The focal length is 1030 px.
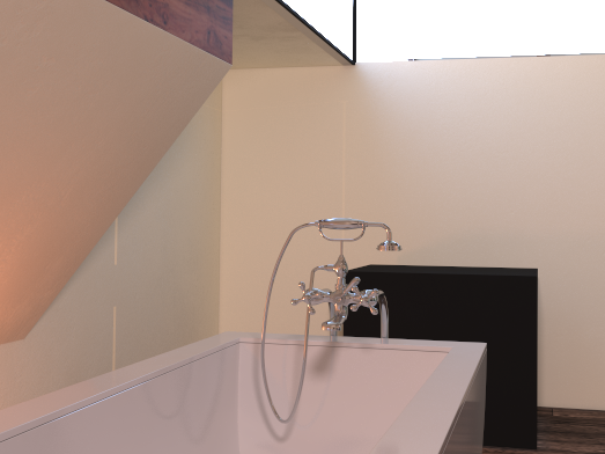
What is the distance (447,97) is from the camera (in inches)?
230

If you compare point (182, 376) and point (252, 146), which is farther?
point (252, 146)

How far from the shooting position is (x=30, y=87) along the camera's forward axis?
250 centimetres

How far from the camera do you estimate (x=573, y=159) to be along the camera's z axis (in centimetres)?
569

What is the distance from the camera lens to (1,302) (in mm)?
3338

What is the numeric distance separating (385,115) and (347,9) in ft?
2.17

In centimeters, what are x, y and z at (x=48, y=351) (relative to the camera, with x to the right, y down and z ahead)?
(-100, 49, 397)

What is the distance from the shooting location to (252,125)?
6092 mm

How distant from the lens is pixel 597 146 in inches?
223

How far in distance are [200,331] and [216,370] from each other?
9.78ft

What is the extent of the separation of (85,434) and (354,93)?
4199 millimetres

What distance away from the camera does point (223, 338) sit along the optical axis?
3037mm

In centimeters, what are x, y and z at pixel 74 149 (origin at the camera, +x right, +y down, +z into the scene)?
(-67, -23, 298)

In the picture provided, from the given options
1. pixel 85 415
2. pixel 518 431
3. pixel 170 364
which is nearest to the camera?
pixel 85 415

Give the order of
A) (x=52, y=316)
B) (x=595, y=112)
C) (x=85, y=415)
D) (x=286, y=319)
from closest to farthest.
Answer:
(x=85, y=415) → (x=52, y=316) → (x=595, y=112) → (x=286, y=319)

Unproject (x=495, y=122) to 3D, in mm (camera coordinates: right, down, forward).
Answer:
(1072, -585, 5778)

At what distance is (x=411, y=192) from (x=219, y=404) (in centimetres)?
320

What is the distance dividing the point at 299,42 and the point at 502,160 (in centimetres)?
138

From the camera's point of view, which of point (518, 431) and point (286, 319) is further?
point (286, 319)

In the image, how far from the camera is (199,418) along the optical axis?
2.69m

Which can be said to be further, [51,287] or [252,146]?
[252,146]

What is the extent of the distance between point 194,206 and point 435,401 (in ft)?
12.2

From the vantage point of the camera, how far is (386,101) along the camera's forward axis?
19.4 ft
